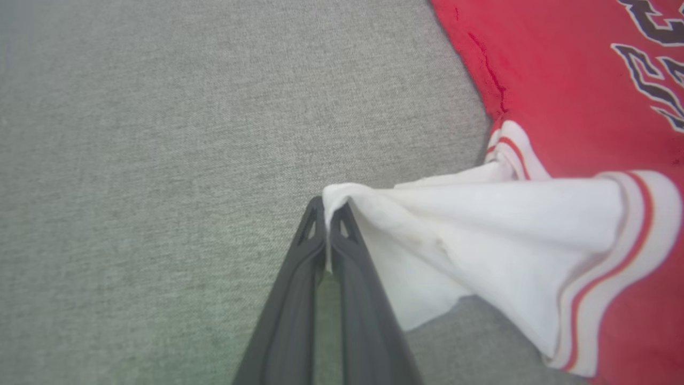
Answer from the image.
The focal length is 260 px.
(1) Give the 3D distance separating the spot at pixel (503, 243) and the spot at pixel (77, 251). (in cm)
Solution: Estimated: 17.8 cm.
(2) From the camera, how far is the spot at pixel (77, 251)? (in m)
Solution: About 0.108 m from the camera.
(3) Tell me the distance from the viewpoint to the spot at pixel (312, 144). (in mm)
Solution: It's 126 mm away.
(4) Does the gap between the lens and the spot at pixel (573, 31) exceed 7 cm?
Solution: yep
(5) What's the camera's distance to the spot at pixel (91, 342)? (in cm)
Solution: Depth: 9.6 cm.
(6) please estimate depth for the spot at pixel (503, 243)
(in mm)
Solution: 99 mm or so.
